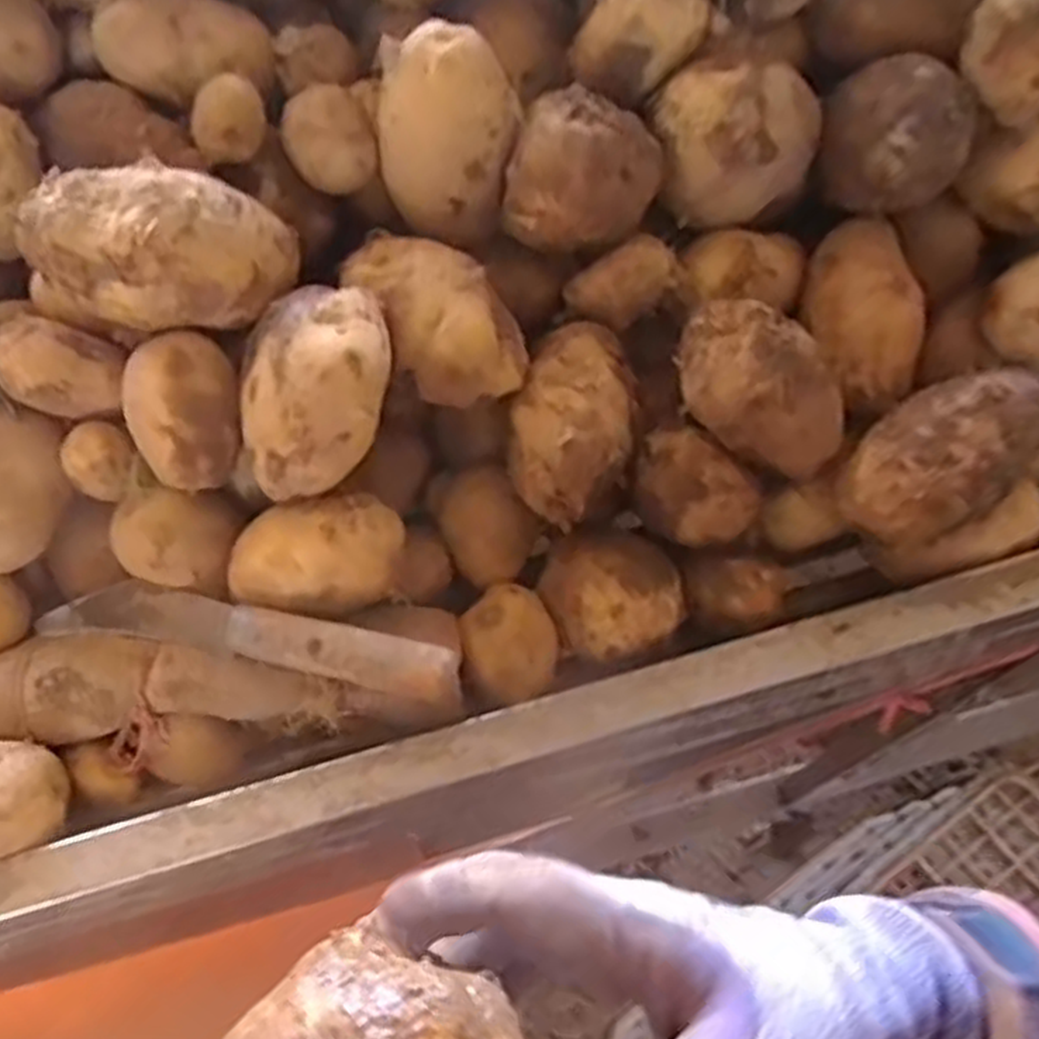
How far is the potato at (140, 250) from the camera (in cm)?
40.3
